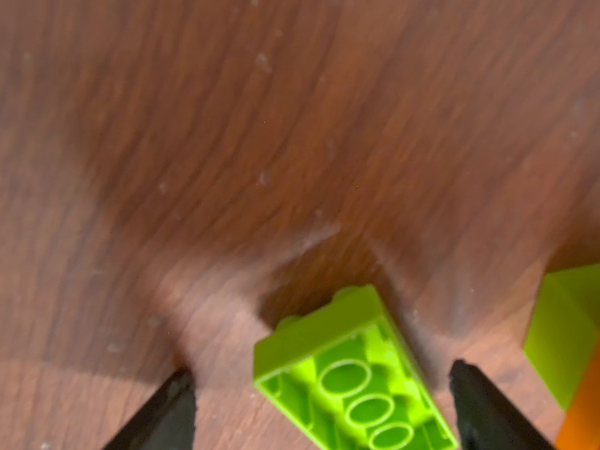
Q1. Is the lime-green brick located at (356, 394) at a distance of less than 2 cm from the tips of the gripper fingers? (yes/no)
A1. Yes.

